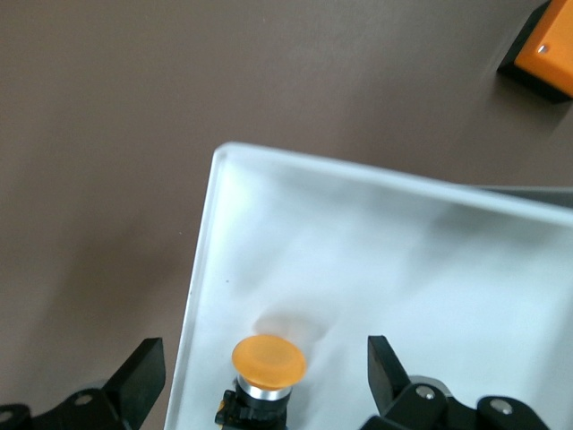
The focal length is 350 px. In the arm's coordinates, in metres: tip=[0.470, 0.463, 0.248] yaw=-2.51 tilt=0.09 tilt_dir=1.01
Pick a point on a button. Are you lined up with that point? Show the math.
Button: at (269, 363)
Spot straight below the gripper: (273, 314)
Offset right in the picture ≈ 0.001 m
Offset up in the picture ≈ -0.014 m
Picture right, in the arm's axes = (cos(yaw), sin(yaw)) = (cos(-2.51), sin(-2.51)) = (-0.807, -0.590)
Picture up, in the arm's axes = (-sin(yaw), cos(yaw)) = (0.590, -0.807)
Move = offset right * picture right + offset up * picture up = 0.001 * (-0.807, -0.590) + (-0.014) * (0.590, -0.807) = (-0.009, 0.011) m
Target = tip + move = (0.470, 0.463) + (-0.009, 0.011) = (0.461, 0.474) m
Distance to move = sqrt((-0.009)^2 + 0.011^2) = 0.014 m
Lined up (within 0.02 m)? 0.014 < 0.02, so yes
